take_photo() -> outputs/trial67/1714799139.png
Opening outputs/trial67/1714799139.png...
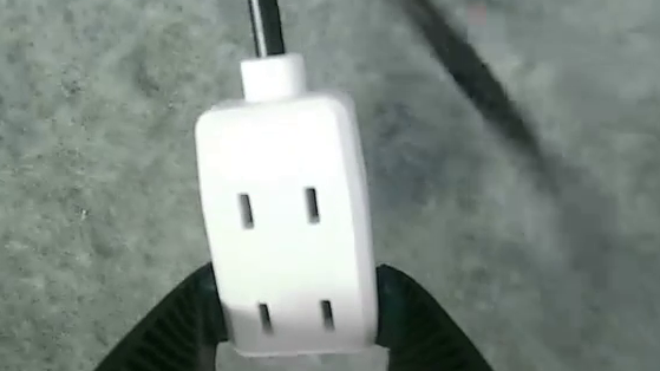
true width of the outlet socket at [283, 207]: 0.033 m.
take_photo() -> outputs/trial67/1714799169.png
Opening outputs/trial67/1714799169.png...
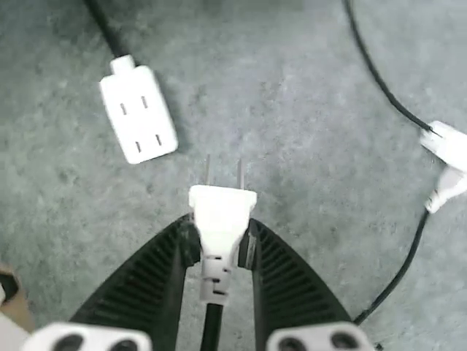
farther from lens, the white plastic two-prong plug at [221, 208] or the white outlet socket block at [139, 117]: The white outlet socket block.
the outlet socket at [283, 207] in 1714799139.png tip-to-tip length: 0.053 m.
